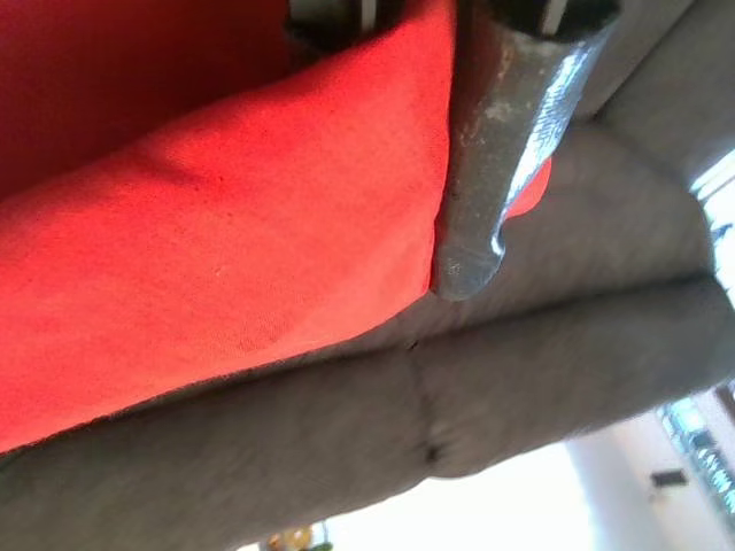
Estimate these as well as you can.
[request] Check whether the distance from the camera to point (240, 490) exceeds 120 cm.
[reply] No
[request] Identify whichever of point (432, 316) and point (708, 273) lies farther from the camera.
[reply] point (708, 273)
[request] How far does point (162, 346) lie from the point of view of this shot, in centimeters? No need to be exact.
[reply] 6
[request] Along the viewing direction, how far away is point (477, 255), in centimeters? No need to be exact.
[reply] 7
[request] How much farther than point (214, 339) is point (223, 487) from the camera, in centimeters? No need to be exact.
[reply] 50
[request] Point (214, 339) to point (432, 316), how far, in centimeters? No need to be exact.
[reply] 67
